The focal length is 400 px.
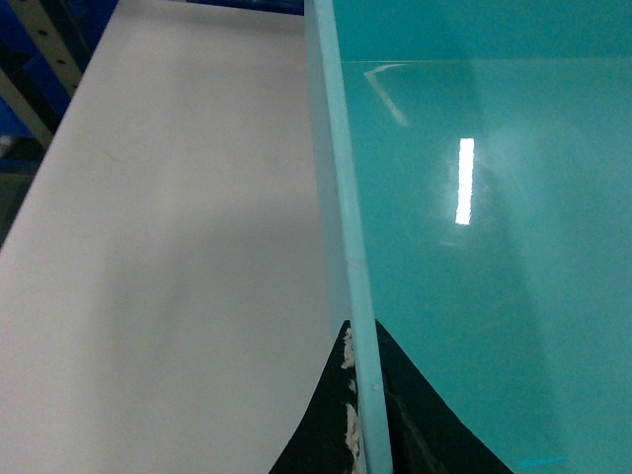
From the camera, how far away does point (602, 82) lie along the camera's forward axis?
0.677 ft

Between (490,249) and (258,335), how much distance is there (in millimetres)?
165

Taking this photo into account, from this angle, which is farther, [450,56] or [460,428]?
[450,56]

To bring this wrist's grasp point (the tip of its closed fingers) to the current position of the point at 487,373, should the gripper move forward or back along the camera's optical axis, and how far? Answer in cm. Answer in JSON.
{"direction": "forward", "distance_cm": 6.2}

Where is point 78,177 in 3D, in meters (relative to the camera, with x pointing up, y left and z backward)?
(0.056, 0.200, -0.327)

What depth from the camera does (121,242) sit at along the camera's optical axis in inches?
11.81

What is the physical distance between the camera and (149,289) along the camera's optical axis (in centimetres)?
28.0

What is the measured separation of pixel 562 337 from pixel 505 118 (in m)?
0.105

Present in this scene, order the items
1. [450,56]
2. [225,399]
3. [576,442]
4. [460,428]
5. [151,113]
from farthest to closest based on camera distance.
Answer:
[151,113] > [225,399] > [450,56] > [576,442] > [460,428]

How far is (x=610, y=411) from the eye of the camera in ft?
0.544

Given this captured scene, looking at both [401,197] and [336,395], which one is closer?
[336,395]

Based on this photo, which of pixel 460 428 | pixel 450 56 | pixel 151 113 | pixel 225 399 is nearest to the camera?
pixel 460 428

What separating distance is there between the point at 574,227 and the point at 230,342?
0.210m

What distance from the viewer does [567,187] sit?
0.617ft

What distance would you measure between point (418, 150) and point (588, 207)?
0.281ft

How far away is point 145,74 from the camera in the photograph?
1.292ft

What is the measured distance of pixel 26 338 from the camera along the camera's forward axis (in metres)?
0.254

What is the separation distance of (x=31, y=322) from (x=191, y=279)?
4.03 inches

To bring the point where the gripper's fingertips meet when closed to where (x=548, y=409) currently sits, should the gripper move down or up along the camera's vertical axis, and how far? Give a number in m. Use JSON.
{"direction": "down", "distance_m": 0.044}

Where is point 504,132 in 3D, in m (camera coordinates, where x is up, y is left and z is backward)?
(0.054, -0.087, -0.191)

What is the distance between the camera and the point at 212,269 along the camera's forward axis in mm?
288

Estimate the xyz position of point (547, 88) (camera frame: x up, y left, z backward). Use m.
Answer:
(0.079, -0.113, -0.200)

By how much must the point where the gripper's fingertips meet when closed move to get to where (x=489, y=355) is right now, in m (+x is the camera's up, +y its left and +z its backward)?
(-0.023, -0.060, -0.064)

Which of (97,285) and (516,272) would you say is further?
(97,285)

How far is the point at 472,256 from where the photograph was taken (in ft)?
0.569

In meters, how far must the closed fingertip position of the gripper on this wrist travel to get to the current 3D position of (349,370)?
0.025

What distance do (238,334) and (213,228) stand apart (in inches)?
3.40
